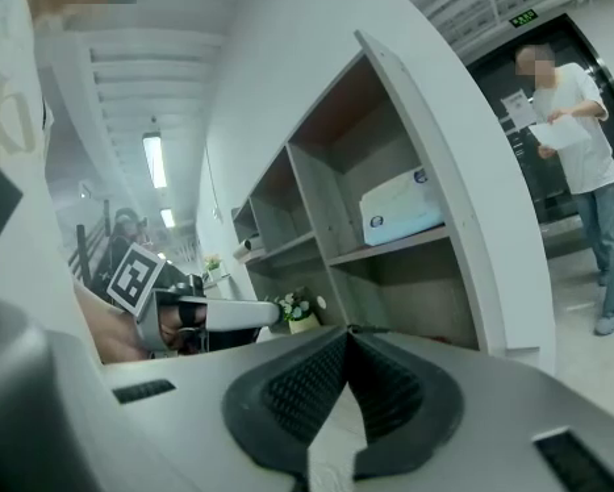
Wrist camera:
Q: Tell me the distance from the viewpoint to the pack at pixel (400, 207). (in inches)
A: Around 10.6in.
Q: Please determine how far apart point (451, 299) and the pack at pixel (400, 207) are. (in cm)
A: That's roughly 23.0cm.
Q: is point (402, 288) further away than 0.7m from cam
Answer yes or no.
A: no
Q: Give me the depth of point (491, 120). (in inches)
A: Estimated at 7.3in.
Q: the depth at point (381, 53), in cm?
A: Point (381, 53) sits about 21.0cm away.
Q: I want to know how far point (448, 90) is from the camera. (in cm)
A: Maybe 21.7cm.
